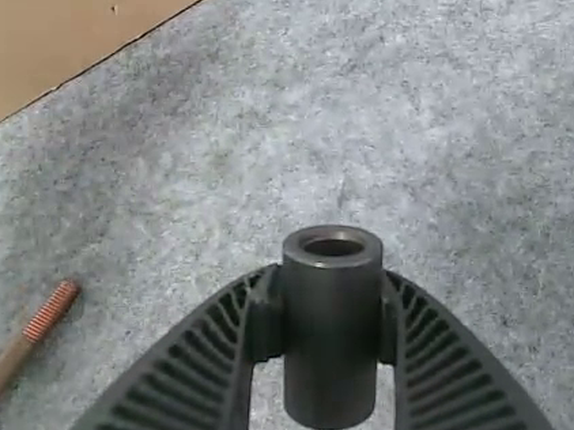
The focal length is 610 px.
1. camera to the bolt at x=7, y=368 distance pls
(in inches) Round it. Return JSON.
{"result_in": 10}
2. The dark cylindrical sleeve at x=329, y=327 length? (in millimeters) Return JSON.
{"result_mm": 43}
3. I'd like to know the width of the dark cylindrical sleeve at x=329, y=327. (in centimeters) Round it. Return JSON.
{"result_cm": 2}
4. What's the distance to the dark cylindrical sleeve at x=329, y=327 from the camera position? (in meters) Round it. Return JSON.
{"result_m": 0.12}
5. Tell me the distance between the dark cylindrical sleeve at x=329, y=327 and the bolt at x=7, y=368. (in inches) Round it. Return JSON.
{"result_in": 8}
